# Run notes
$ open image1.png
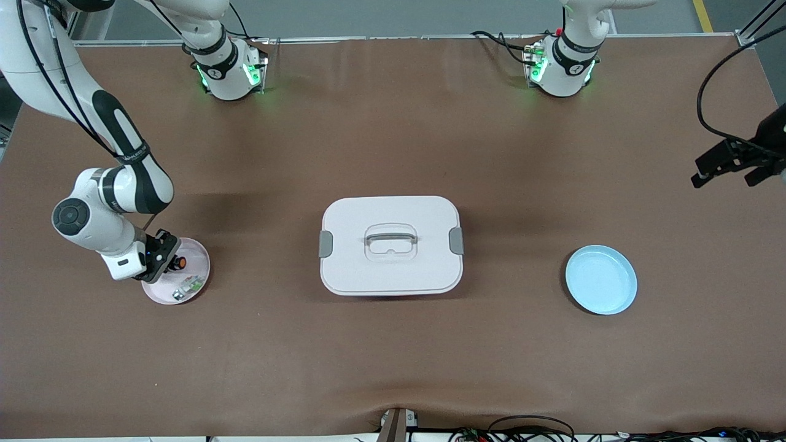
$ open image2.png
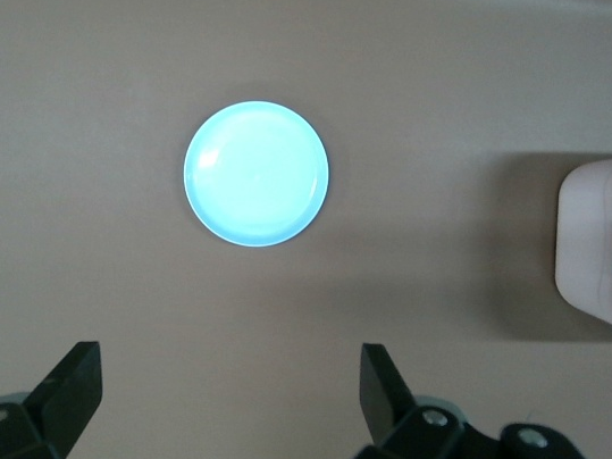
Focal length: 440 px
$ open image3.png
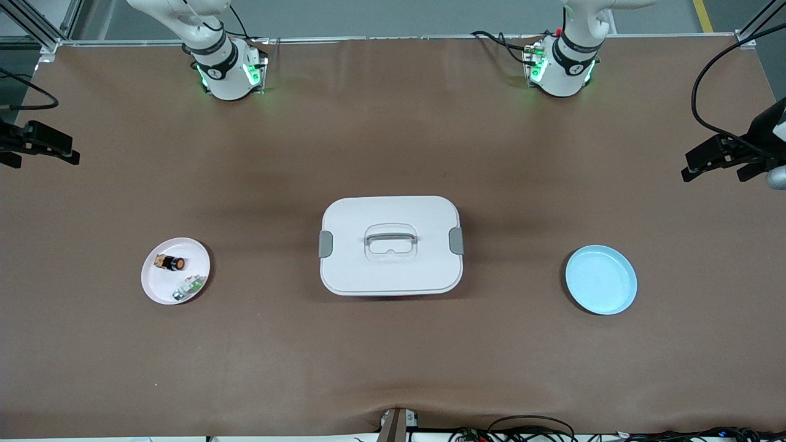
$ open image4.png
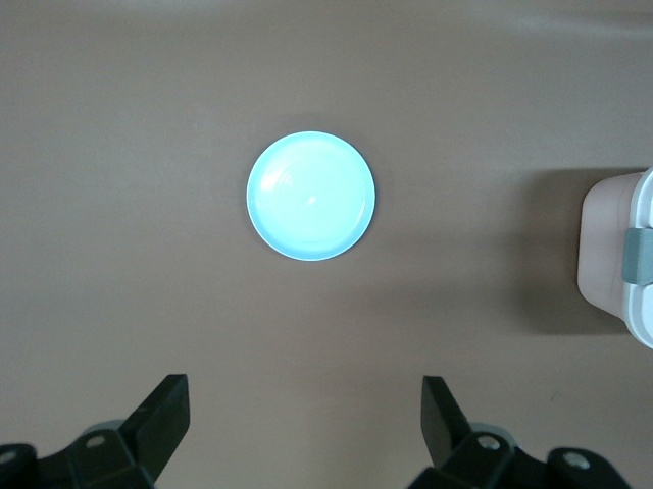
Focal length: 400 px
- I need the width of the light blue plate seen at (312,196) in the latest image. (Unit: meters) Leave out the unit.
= 0.188
